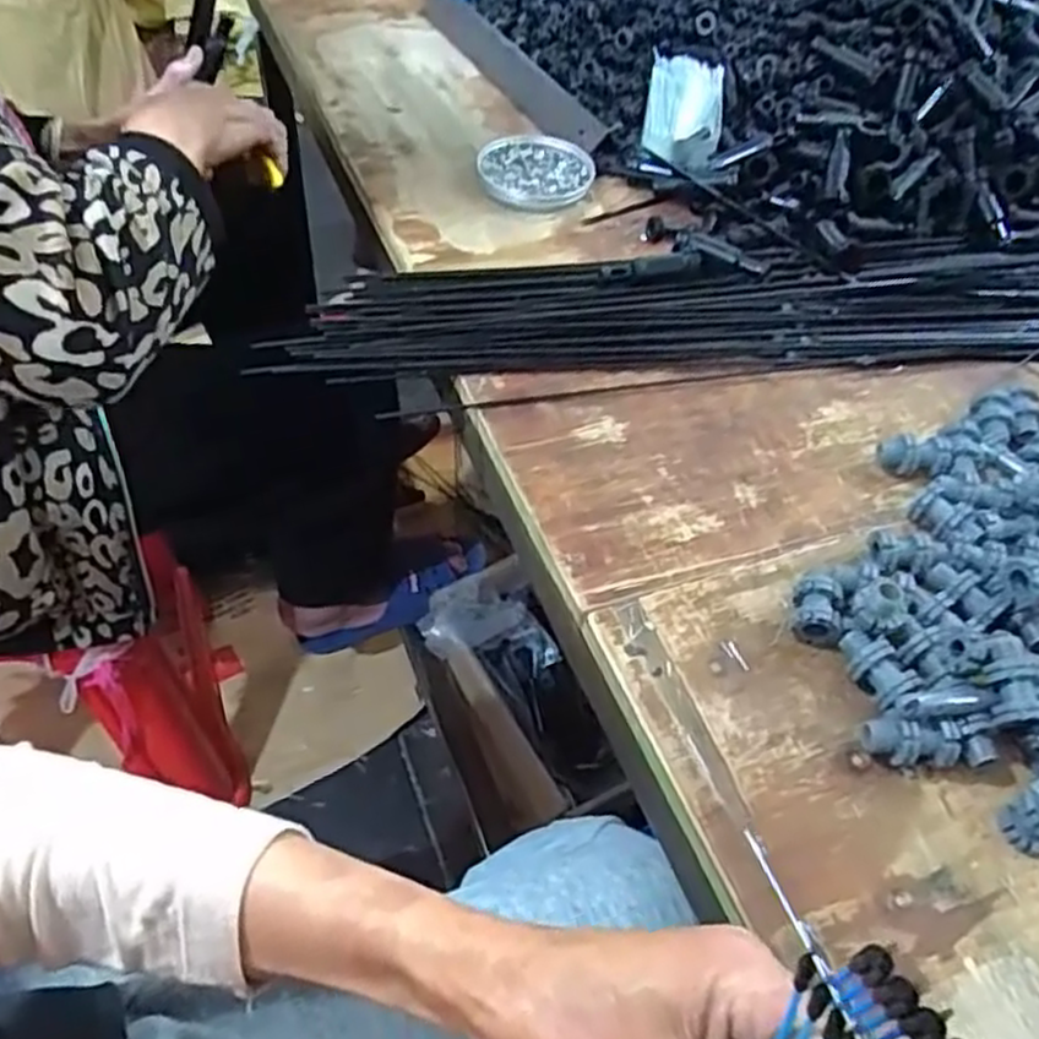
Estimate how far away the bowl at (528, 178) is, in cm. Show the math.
Edges: (477, 172), (595, 172)
Real size ≈ 9.5 cm
Size in the image = 595 - 477 = 118 px
Focal length ≈ 900 px
Depth = focal length · real size / size in the image = 900 · 9.5 / 118 = 72.5 cm
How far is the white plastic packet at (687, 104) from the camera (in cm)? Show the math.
Edges: (694, 57), (676, 166)
Real size ≈ 9.2 cm
Size in the image = √((694 - 676)² + (166 - 57)²) = 110 px
Depth = focal length · real size / size in the image = 900 · 9.2 / 110 = 75.3 cm
